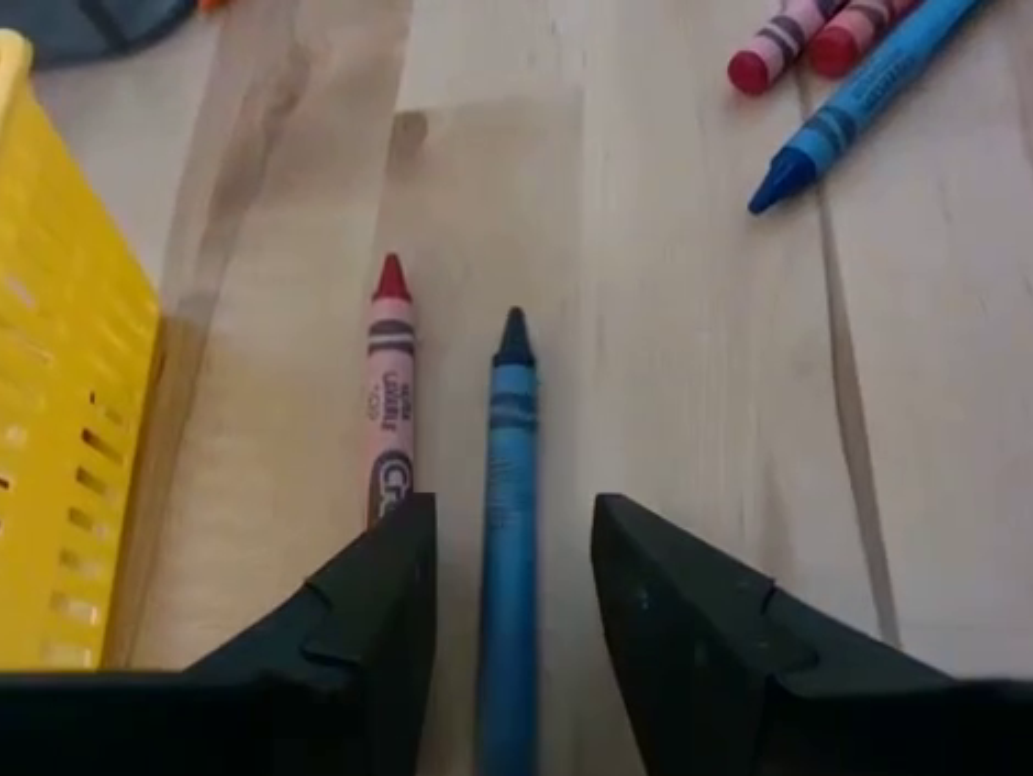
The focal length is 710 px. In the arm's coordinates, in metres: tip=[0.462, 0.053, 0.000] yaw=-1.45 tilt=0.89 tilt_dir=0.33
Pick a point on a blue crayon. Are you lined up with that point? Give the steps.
Blue crayon: pixel (511, 528)
Where the gripper would land if lowered straight down: (520, 526)
Gap right in the image ≈ -0.001 m
Gap up in the image ≈ 0.000 m
Image right, in the arm's axes = (cos(yaw), sin(yaw)) = (cos(-1.45), sin(-1.45)) = (0.121, -0.993)
Image up, in the arm's axes = (-sin(yaw), cos(yaw)) = (0.993, 0.121)
Move = gap right * image right + gap up * image up = -0.001 * (0.121, -0.993) + 0.000 * (0.993, 0.121) = (0.000, 0.001) m
New position = tip + move = (0.462, 0.053) + (0.000, 0.001) = (0.462, 0.054) m
Distance to move = sqrt(0.000^2 + 0.001^2) = 0.001 m
Lined up (within 0.02 m)? 0.001 < 0.02, so yes
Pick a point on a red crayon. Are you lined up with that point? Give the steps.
Red crayon: pixel (385, 414)
Where the gripper would land if lowered straight down: (520, 526)
Gap right in the image ≈ -0.022 m
Gap up in the image ≈ 0.023 m
Image right, in the arm's axes = (cos(yaw), sin(yaw)) = (cos(-1.45), sin(-1.45)) = (0.121, -0.993)
Image up, in the arm's axes = (-sin(yaw), cos(yaw)) = (0.993, 0.121)
Move = gap right * image right + gap up * image up = -0.022 * (0.121, -0.993) + 0.023 * (0.993, 0.121) = (0.020, 0.025) m
New position = tip + move = (0.462, 0.053) + (0.020, 0.025) = (0.482, 0.078) m
Distance to move = sqrt(0.020^2 + 0.025^2) = 0.032 m
Lined up (within 0.02 m)? 0.032 >= 0.02, so no
